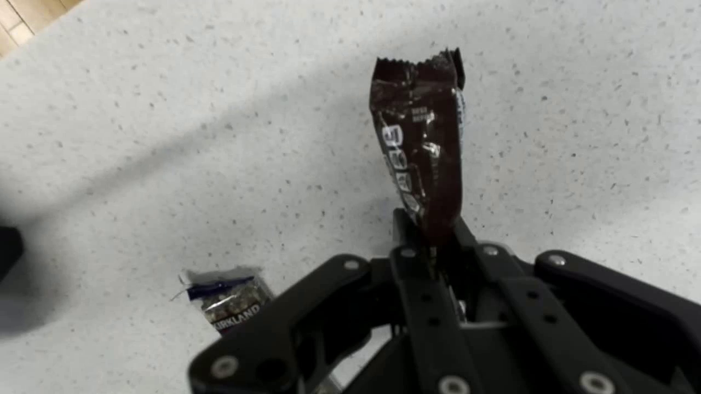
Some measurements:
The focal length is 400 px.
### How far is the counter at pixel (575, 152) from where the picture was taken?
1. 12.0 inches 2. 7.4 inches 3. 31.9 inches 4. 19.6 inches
2

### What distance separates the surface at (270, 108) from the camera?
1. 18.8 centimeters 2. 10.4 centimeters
1

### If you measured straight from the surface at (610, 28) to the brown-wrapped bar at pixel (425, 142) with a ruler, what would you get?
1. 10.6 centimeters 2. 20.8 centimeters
1

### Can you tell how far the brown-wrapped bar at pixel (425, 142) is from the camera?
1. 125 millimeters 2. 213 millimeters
1

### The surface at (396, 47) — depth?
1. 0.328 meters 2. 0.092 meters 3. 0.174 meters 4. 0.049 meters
3

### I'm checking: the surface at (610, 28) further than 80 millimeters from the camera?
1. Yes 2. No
1

